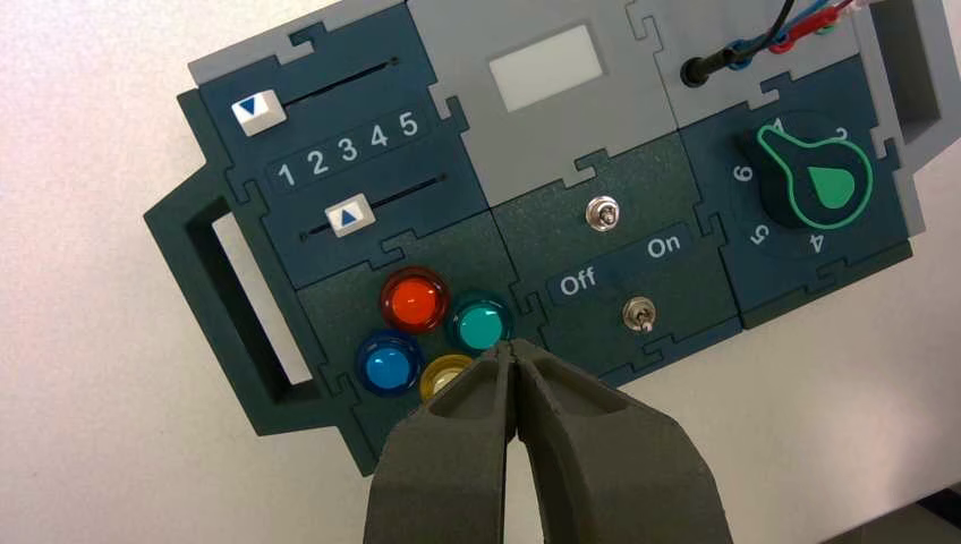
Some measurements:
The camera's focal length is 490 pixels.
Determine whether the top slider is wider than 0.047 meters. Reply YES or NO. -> NO
